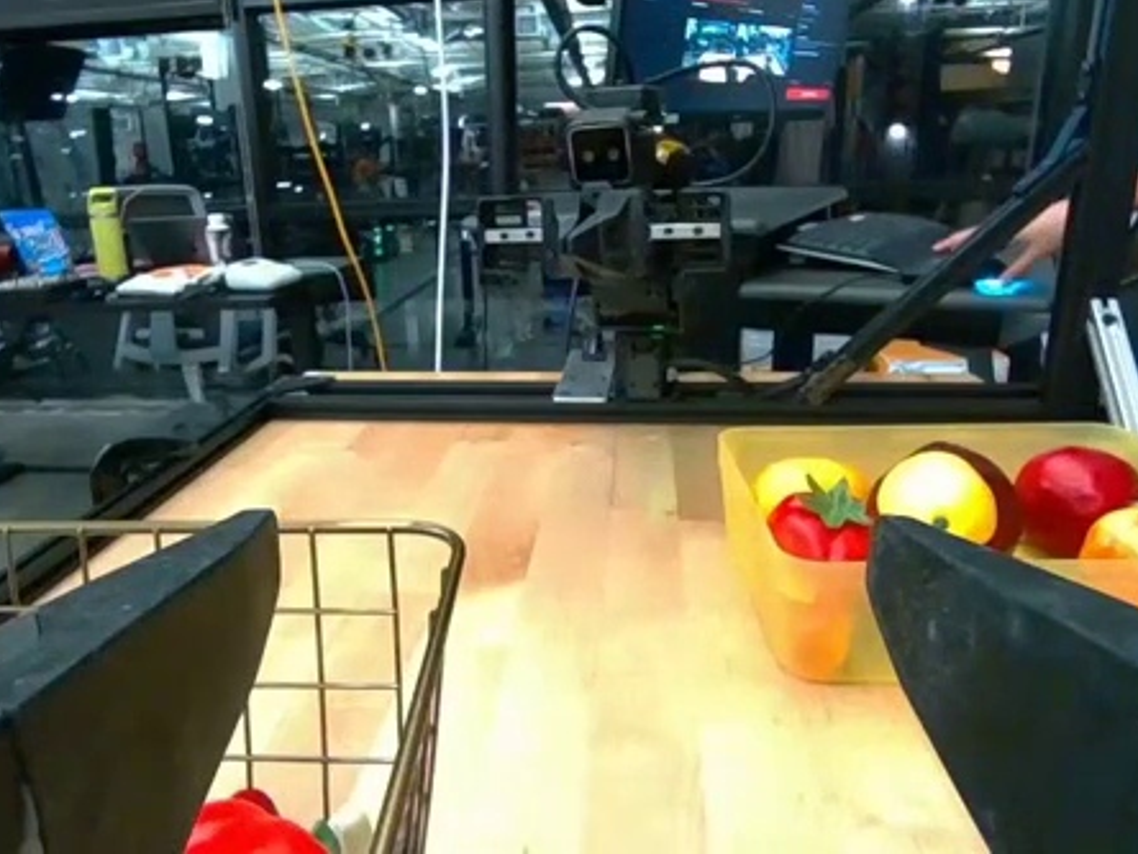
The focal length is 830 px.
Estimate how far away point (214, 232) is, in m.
2.192
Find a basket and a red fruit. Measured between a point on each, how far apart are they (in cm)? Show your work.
Basket: pixel (337, 778), depth ~ 34.7 cm
Red fruit: pixel (1077, 483), depth ~ 39.9 cm
Difference across the image ~ 36.8 cm
Depth difference = 39.9 - 34.7 = 5.2 cm
Total distance = sqrt(difference across the image**2 + depth difference**2) = sqrt(36.8**2 + 5.2**2) = 37.2 cm
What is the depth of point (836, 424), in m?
0.731
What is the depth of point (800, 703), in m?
0.376
